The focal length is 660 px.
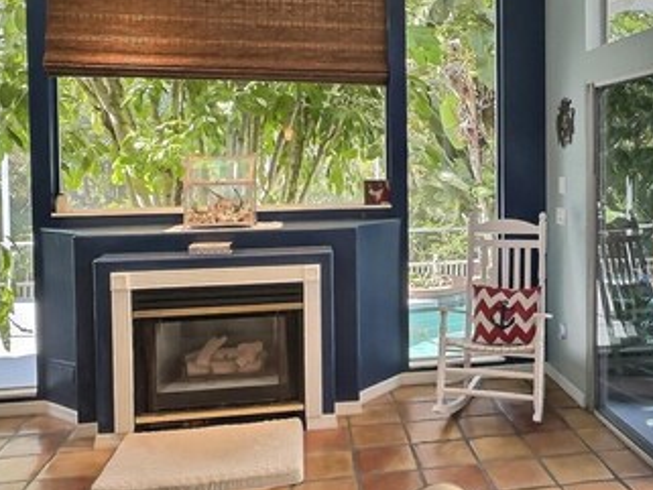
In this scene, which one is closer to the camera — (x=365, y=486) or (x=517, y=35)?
(x=365, y=486)

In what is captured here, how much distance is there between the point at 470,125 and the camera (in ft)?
14.0

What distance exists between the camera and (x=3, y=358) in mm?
4407

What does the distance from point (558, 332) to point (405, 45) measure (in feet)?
6.86

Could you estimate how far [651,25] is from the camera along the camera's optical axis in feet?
9.08

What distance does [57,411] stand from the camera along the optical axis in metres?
4.25

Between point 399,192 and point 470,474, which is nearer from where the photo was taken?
point 470,474

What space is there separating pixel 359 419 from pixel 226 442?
0.74m

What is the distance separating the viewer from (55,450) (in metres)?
3.77

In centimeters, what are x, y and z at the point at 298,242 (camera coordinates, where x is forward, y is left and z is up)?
(391, 14, 2)

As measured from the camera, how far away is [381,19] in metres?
3.99

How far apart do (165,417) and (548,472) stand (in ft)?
6.59

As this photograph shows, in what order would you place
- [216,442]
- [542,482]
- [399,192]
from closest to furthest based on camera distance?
[542,482] < [216,442] < [399,192]

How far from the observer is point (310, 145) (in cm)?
429

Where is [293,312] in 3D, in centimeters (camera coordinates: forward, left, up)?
(380, 15, -36)

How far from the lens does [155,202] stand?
4344 millimetres

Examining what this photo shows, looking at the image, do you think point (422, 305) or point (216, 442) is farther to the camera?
point (422, 305)

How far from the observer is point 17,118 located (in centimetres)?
419

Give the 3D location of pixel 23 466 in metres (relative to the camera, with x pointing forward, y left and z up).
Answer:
(3.62, 1.40, -1.04)

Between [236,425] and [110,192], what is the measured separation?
1620 millimetres

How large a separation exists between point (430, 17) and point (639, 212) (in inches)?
77.5

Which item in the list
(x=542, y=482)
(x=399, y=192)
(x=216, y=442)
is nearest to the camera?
(x=542, y=482)

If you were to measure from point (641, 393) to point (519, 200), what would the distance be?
1.51 m
